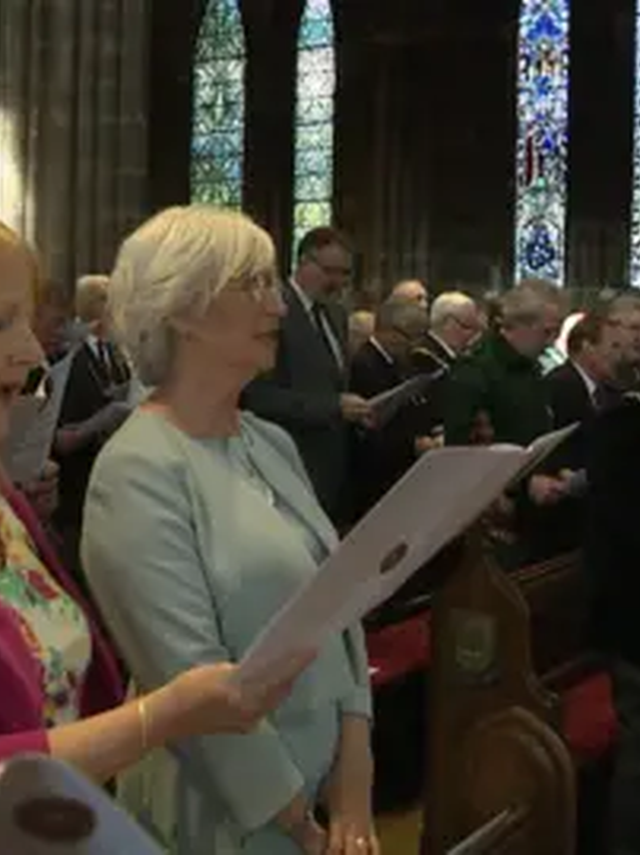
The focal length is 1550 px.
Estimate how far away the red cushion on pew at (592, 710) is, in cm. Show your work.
Edge pixels: (582, 679), (595, 757)
Real size ≈ 23.1 cm
Size in the image = sqrt((595 - 582)^2 + (757 - 679)^2) = 79 px
Depth = focal length * real size / size in the image = 1550 * 23.1 / 79 = 453.2 cm
